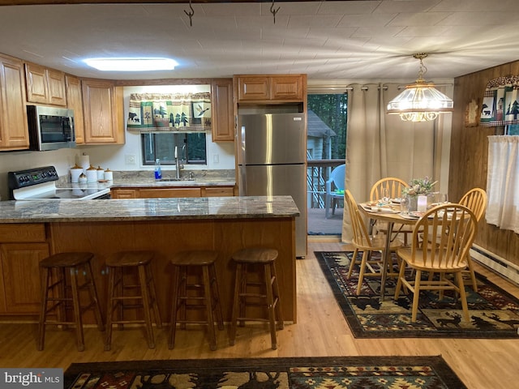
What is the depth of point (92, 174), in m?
5.113
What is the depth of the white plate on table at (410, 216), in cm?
344.3
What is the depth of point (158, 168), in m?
5.297
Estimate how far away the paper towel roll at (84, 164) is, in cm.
520.7
